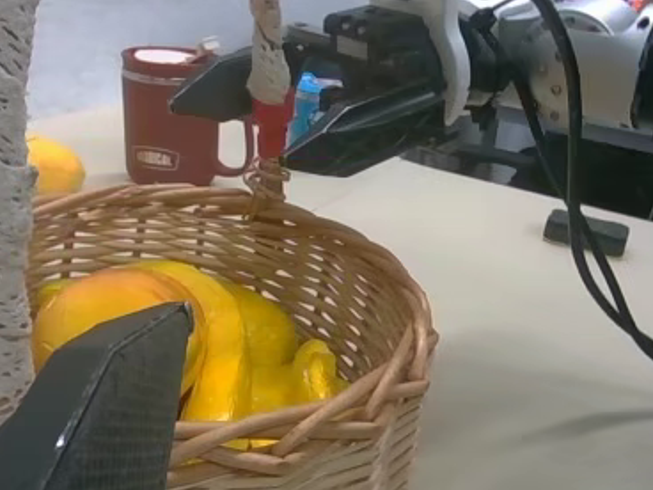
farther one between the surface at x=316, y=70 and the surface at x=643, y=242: surface at x=643, y=242
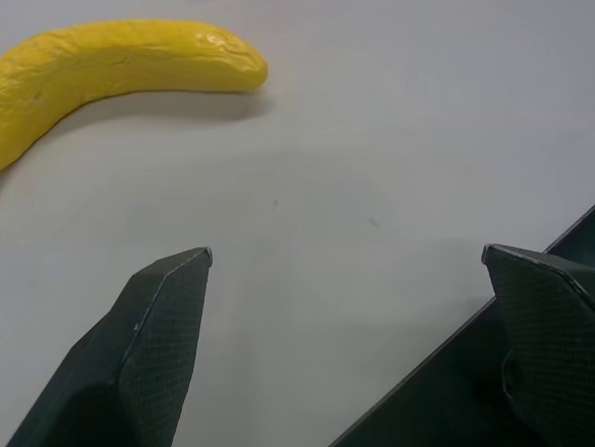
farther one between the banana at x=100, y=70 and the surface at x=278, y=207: banana at x=100, y=70
